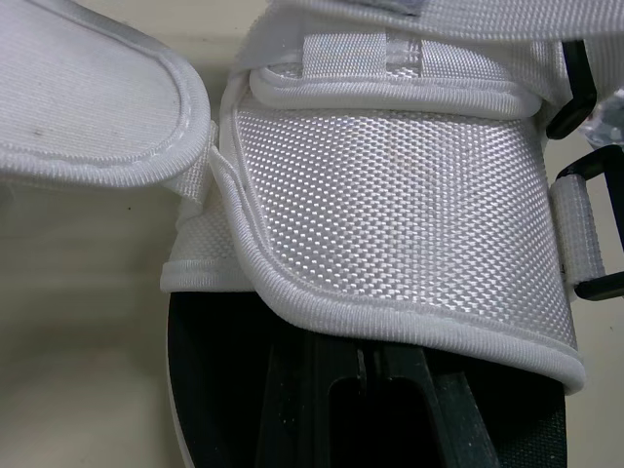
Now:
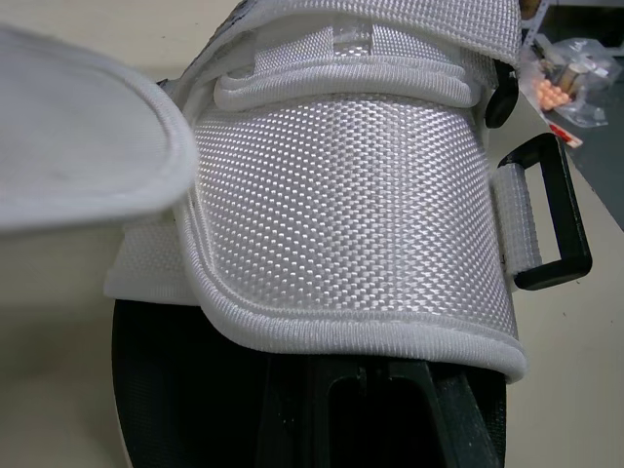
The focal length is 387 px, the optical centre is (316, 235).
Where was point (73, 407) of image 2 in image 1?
[134, 399]
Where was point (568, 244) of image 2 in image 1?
out of view
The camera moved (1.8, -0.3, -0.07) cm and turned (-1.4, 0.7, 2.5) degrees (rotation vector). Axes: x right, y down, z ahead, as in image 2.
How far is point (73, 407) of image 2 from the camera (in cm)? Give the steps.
Same point in image 1: (134, 399)
Lens distortion: small
Without the rotation = (134, 399) rotated by (1.4, -0.7, -2.5) degrees = (137, 397)
Disparity in x = 137 - 73 = 64 px
Pixels from centre = 137 - 316 = -179 px
Depth = (focal length · move right - pixels from centre · move ahead) / disparity = (387 · 1.8 - (-179) · (-0.07)) / 64 = (696.6 - 12.53) / 64 = 684.07 / 64 = 10.7 cm
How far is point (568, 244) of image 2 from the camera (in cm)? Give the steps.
Same point in image 1: out of view, so can't triangulate
Depth by eye ≈ 9.5 cm
